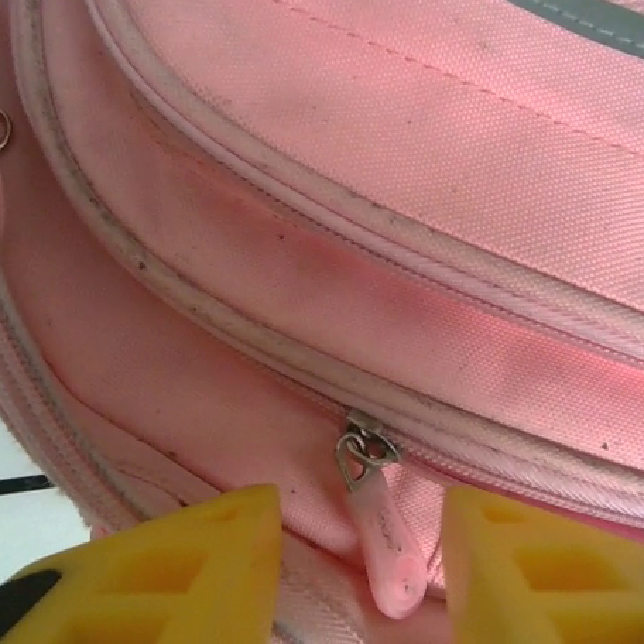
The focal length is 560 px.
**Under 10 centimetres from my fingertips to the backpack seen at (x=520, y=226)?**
Yes

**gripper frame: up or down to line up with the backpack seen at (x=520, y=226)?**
Up

